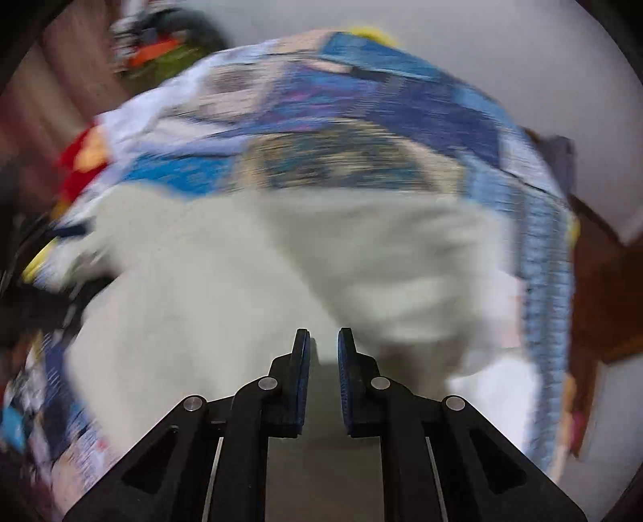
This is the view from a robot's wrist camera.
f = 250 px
Tell me which of pixel x=286, y=188 and pixel x=295, y=423 is more distant from the lens. -> Pixel x=286, y=188.
please estimate depth for pixel x=454, y=175
No need to be exact. -> 215 mm.
What's the depth of pixel x=379, y=381 in this frame? No need to be exact. -> 76 mm.
Which is more close to camera, pixel x=265, y=397 or pixel x=514, y=168? -> Pixel x=265, y=397.
Judging from the image, how far is pixel x=286, y=188 from pixel x=379, y=381? No need to be exact. -> 177 mm.
What's the distance from my viewpoint to pixel x=192, y=119? No need to be exact. -> 351 mm.
